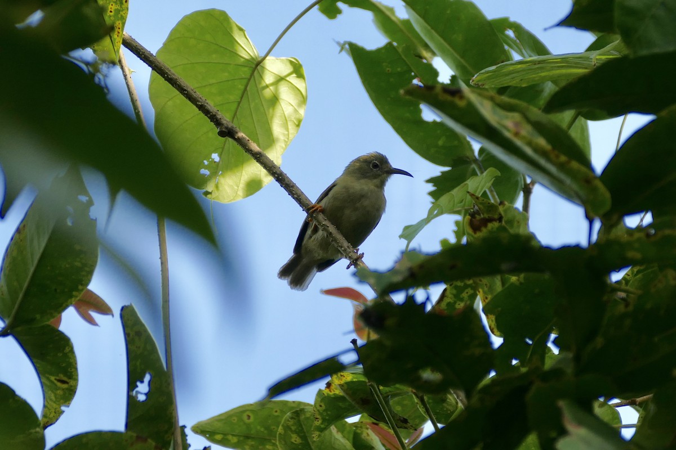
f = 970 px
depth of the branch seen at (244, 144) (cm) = 51.1
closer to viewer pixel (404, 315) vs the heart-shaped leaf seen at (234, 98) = pixel (404, 315)
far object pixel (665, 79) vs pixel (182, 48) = pixel (182, 48)
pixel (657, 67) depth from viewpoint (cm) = 36.9
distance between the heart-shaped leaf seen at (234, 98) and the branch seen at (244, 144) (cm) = 12.7
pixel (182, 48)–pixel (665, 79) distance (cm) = 35.1
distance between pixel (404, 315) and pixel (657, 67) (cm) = 13.5
